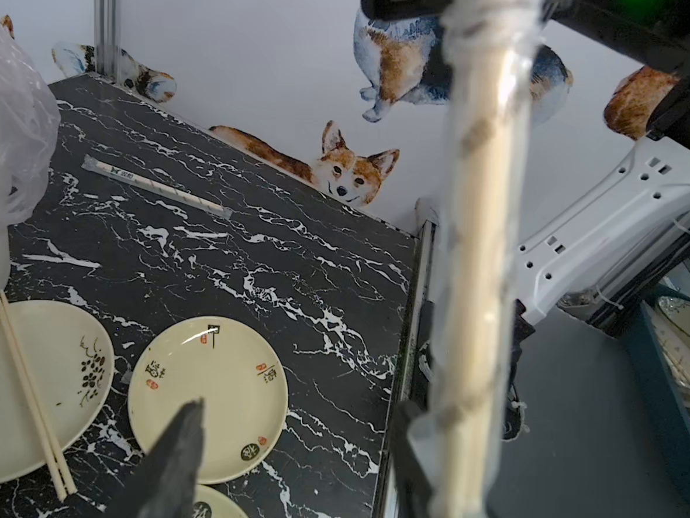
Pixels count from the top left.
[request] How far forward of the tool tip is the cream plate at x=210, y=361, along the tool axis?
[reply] Along the tool axis, the cream plate at x=210, y=361 sits beyond the tool tip by 233 millimeters.
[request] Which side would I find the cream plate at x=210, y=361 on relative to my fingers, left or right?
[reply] Horizontally, the cream plate at x=210, y=361 is offset from the gripper to the left.
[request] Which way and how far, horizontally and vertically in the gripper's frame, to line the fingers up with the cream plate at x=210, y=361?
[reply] Aligning the claw with the cream plate at x=210, y=361 in gripper coordinates takes 95 millimeters to the left and 236 millimeters down.
